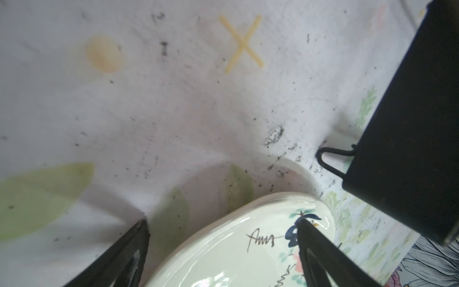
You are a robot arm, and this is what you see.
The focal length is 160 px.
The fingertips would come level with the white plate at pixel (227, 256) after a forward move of 0.013 m.
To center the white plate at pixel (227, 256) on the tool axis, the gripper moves 0.004 m right and 0.046 m down.
